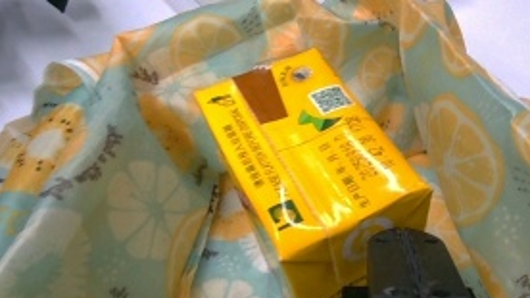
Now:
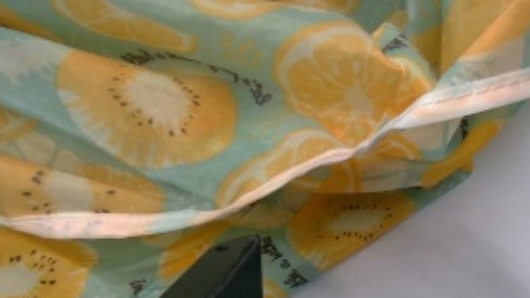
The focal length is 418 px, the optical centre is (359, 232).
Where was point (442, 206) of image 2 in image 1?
out of view
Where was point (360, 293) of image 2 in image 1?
out of view
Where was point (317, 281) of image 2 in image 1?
out of view
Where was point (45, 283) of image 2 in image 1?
out of view
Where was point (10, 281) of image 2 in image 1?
out of view
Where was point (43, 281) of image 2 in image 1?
out of view
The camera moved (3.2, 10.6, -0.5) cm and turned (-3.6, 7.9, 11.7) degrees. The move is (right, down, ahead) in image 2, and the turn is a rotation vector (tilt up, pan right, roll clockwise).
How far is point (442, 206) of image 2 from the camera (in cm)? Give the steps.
Same point in image 1: out of view, so can't triangulate
Estimated depth ≈ 15.8 cm
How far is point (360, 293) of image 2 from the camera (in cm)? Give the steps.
Same point in image 1: out of view, so can't triangulate
Estimated depth ≈ 14.2 cm
